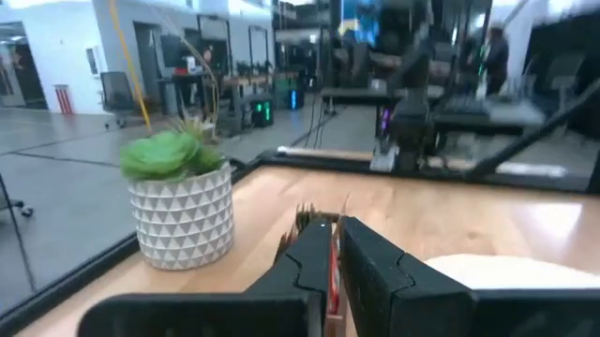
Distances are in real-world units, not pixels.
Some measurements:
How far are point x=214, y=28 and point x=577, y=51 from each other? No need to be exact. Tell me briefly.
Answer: ~4.6 metres
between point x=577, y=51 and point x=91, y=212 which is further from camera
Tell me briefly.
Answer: Point x=577, y=51.
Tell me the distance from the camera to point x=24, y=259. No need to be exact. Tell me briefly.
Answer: The depth is 1.7 metres.
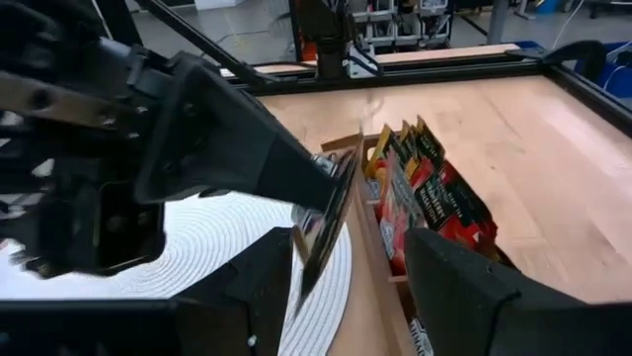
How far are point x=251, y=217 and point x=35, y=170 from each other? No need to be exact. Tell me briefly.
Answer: ~0.2 metres
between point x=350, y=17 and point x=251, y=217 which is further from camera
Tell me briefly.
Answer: Point x=350, y=17.
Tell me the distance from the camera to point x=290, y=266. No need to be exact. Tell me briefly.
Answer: The depth is 0.1 metres.
